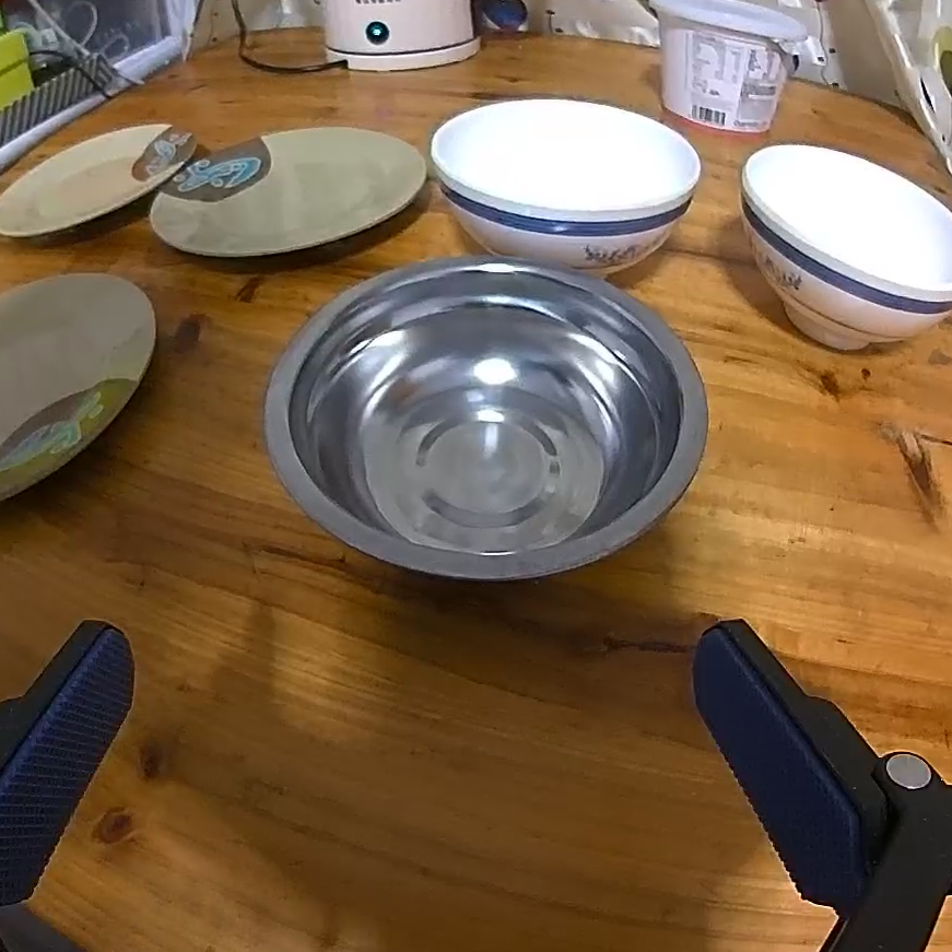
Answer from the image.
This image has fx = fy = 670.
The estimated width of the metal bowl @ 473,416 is 12.7 cm.
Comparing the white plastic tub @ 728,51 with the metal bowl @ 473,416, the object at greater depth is the white plastic tub.
